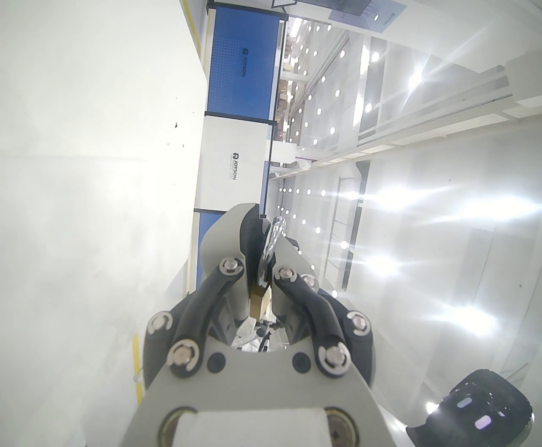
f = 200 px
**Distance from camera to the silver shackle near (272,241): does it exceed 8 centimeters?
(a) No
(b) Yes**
b

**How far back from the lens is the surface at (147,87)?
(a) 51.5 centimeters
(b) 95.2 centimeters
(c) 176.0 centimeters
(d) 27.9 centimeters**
d

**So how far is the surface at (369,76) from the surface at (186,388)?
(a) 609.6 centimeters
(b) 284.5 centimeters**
a

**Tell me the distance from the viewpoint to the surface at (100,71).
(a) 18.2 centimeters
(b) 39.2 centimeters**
a

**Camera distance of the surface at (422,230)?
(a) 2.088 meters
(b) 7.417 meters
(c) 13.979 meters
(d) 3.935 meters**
d

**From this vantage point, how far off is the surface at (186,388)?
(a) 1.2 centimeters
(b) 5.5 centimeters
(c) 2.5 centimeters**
b

